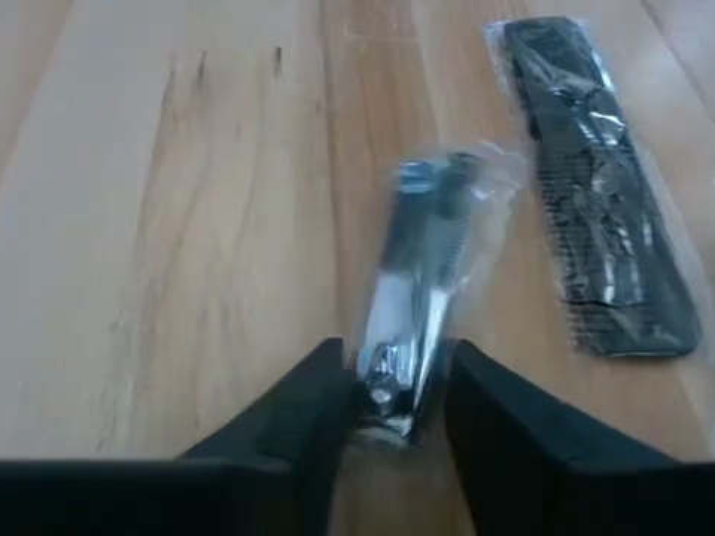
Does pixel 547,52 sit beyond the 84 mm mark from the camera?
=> yes
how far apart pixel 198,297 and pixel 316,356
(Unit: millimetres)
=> 32
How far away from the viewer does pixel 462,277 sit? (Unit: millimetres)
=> 102
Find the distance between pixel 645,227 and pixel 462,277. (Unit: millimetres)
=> 48
